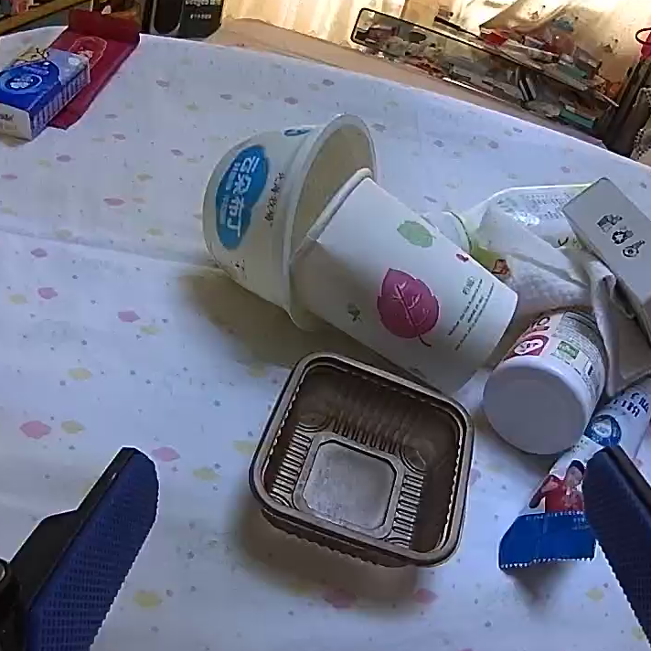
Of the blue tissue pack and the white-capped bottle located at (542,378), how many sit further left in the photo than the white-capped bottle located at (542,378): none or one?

One

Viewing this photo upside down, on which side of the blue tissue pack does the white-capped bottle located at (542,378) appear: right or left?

Left

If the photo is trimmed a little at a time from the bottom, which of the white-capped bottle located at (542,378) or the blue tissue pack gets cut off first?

The white-capped bottle

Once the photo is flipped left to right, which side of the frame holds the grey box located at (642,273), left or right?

Left

